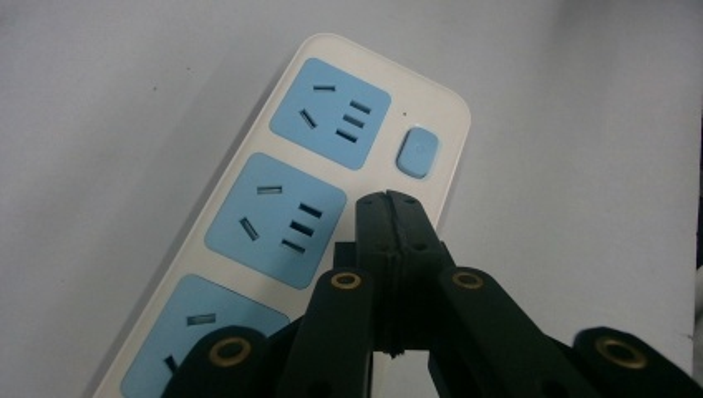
Operator: which direction does the blue switch button need to be dragged to reach the strip, right or left?
a: left
b: right
Robot: a
Operator: Suppose the fingers open to 30 millimetres. Is the blue switch button too wide to slip between them?
a: No
b: Yes
Robot: a
